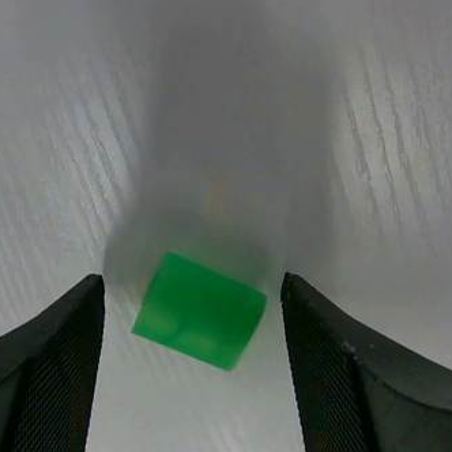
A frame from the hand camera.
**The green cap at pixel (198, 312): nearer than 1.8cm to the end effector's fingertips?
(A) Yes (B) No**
(A) Yes

